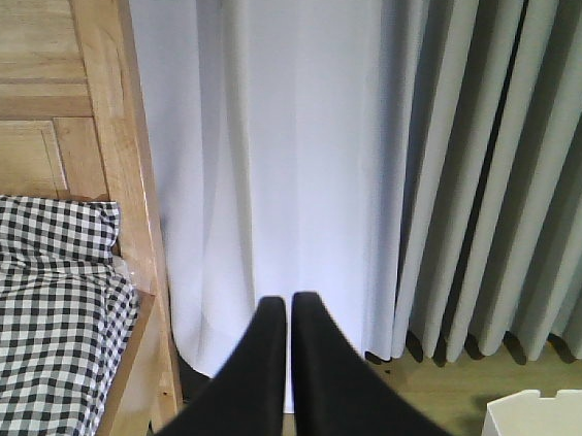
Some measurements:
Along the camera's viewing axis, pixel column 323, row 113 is thirty-five inches out.
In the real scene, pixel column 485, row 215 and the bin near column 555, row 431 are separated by nineteen inches, point to point.
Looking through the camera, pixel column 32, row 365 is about twenty-six inches away.
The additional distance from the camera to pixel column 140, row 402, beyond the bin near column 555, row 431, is five inches.
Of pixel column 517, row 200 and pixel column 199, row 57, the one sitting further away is pixel column 517, row 200.
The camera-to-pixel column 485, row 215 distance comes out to forty-four inches.
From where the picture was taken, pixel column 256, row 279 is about thirty-eight inches away.
